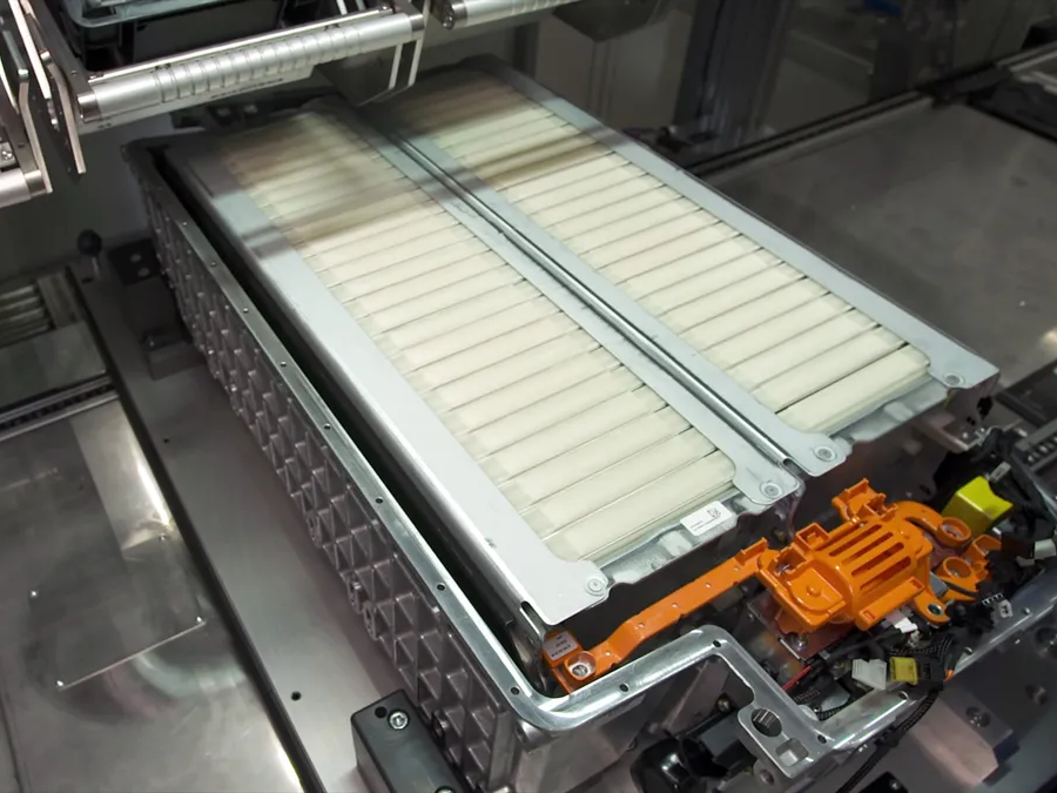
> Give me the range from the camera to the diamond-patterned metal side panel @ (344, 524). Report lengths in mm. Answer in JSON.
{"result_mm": 895}
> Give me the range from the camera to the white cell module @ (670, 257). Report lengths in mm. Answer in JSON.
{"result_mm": 940}
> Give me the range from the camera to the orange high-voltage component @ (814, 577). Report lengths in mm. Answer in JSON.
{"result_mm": 705}
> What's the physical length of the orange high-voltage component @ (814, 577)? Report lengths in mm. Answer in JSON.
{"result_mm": 322}
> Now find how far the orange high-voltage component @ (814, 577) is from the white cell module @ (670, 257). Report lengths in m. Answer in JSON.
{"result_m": 0.345}
